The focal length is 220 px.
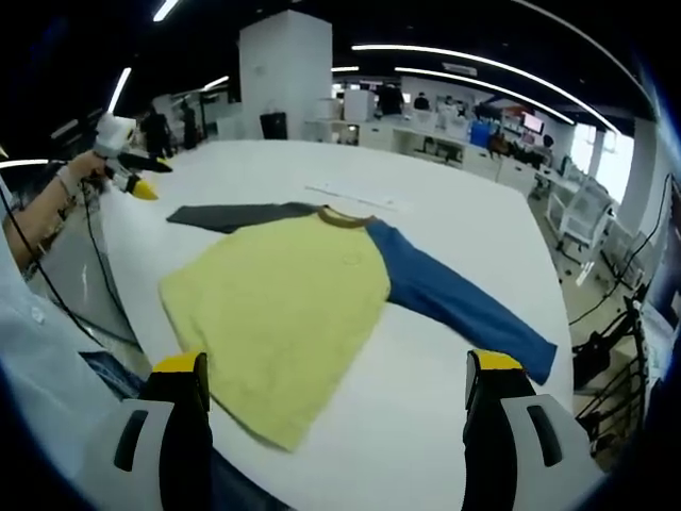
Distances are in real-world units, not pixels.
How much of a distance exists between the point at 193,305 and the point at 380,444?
318 mm

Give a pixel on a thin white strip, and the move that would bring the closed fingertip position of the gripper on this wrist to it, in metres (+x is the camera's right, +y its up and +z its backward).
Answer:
[351,195], offset (0.030, 0.219, -0.468)

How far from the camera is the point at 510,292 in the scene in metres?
0.315

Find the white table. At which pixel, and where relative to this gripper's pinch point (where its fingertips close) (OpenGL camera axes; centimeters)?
(468, 202), offset (39.7, 21.9, -46.9)

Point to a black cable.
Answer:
[108, 278]

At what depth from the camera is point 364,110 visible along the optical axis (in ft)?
6.982

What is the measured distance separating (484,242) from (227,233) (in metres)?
0.581

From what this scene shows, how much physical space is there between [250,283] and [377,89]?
196.26 inches

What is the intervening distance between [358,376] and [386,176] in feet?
2.195

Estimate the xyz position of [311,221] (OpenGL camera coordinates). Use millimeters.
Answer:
(-54, 73, -478)

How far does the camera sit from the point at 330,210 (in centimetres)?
51.5

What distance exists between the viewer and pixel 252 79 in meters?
2.393

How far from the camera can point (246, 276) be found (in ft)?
1.146

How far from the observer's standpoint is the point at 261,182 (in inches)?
27.19

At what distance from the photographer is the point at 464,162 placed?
1827mm

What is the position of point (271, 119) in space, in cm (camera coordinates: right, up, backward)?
(-81.5, 172.3, -239.6)

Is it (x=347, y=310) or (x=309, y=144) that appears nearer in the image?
(x=347, y=310)

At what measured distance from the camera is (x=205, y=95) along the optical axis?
3.651 metres

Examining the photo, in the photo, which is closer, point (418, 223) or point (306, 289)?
point (306, 289)
